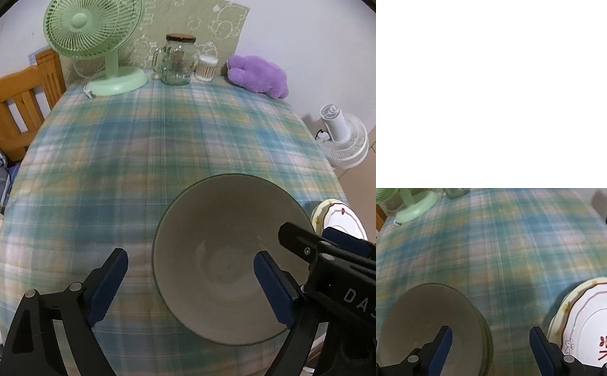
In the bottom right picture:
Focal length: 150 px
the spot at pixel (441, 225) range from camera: 35.3 cm
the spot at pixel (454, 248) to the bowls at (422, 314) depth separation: 16.8 cm
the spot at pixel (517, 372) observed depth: 18.2 cm
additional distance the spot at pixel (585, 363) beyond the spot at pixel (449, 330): 4.4 cm
